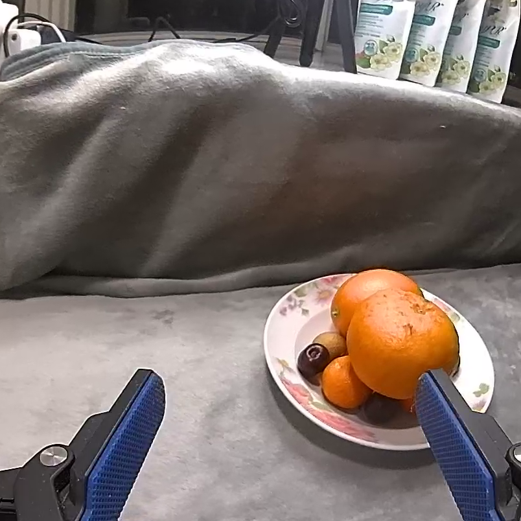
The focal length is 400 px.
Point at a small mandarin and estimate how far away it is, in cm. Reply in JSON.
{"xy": [344, 383], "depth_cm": 25.6}
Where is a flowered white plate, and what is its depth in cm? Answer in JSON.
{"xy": [481, 364], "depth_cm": 28.4}
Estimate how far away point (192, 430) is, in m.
0.243
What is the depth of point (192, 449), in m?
0.231
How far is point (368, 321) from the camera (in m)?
0.230
